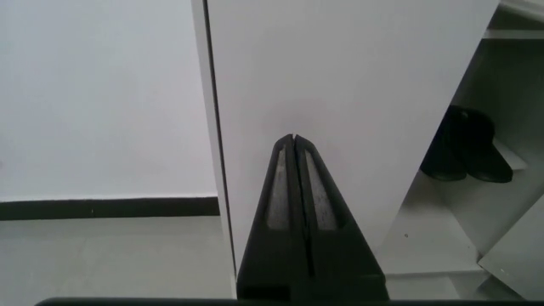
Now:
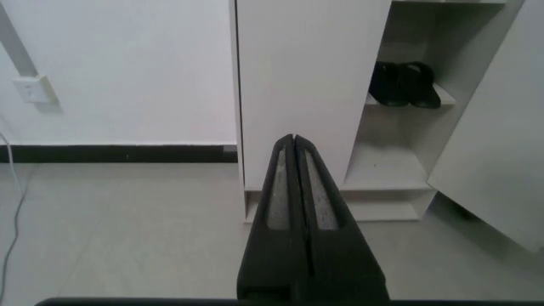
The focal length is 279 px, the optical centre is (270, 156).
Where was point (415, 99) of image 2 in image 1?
[475, 169]
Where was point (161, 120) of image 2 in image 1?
[128, 169]
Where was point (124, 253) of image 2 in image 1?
out of view
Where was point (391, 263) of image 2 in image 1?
out of view
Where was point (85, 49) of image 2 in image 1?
[15, 87]
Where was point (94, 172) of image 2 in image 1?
[48, 230]
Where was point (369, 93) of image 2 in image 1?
hidden
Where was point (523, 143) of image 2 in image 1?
out of view
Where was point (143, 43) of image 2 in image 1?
[93, 79]
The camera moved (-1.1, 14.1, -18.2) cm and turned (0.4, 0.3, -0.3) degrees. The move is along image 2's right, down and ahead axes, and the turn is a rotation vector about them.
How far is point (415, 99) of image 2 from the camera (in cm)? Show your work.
Same point in image 1: (475, 169)
Lens distortion: small
Without the rotation = (475, 169) rotated by (-0.4, -0.3, 0.3) degrees = (473, 172)
Disparity in y = 172 - 99 = 73 px
Pixels from centre = 172 - 156 = 16 px
Depth = (focal length × move down - pixels from centre × move ahead) / disparity = (279 × 14.1 - 16 × (-18.2)) / 73 = (3933.9 - (-291.2)) / 73 = 4225.1 / 73 = 57.9 cm
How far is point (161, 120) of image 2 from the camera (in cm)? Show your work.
Same point in image 1: (128, 169)
Lens distortion: small
Without the rotation = (128, 169) rotated by (-0.4, -0.3, 0.3) degrees = (126, 170)
Disparity in y = 170 - 120 = 50 px
Pixels from centre = 170 - 156 = 14 px
Depth = (focal length × move down - pixels from centre × move ahead) / disparity = (279 × 14.1 - 14 × (-18.2)) / 50 = (3933.9 - (-254.8)) / 50 = 4188.7 / 50 = 83.8 cm
